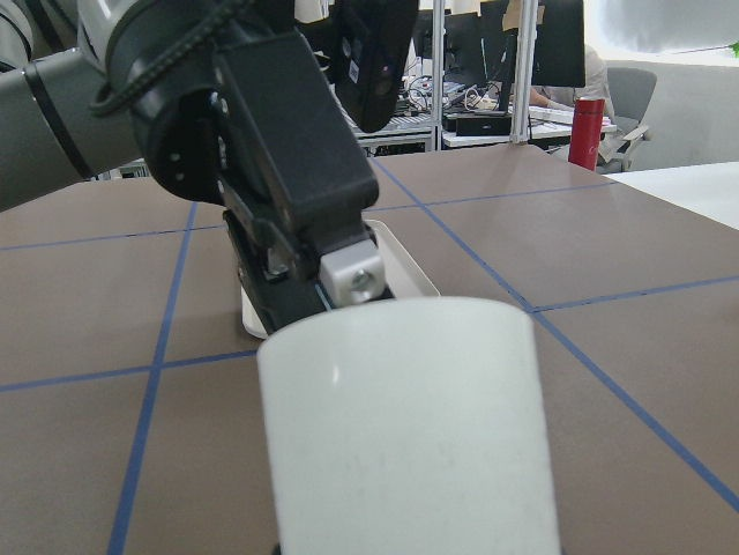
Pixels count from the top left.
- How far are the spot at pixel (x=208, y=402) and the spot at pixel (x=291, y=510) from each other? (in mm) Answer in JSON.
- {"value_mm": 379}
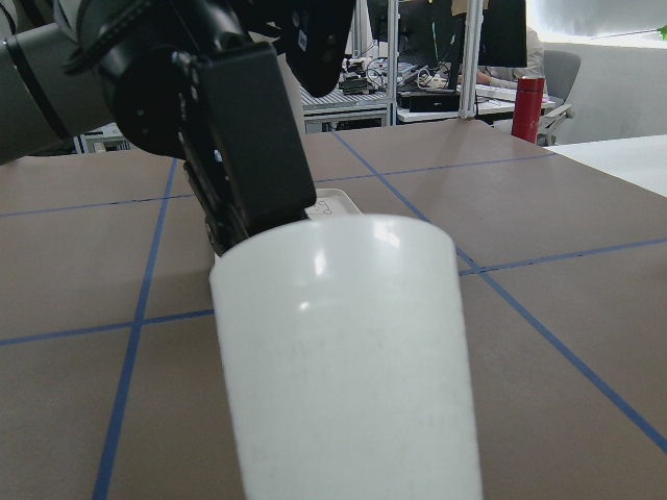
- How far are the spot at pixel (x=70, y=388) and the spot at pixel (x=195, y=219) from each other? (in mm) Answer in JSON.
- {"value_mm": 384}
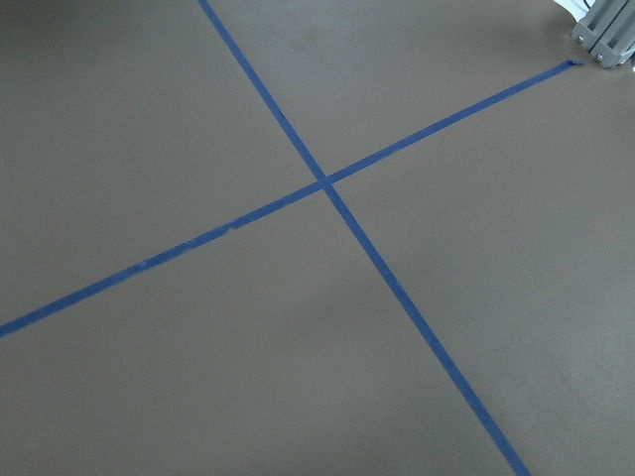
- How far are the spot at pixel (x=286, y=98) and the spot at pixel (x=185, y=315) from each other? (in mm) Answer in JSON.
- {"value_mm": 253}
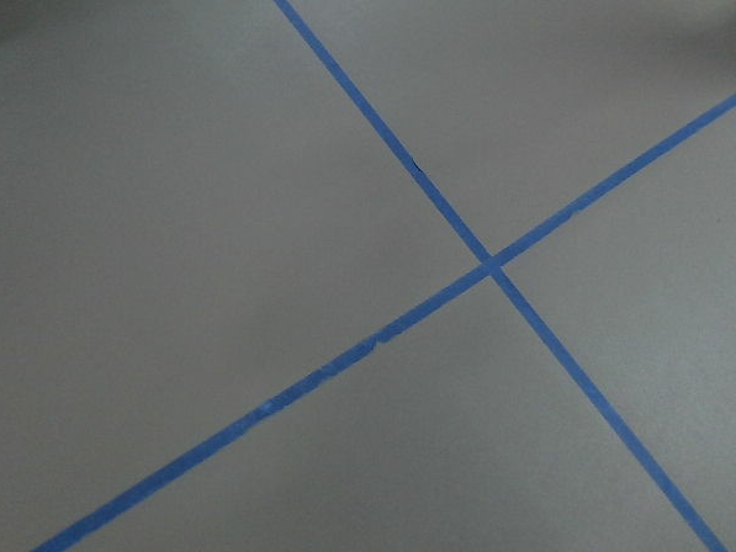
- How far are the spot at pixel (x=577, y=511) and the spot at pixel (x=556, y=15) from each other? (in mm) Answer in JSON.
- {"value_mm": 416}
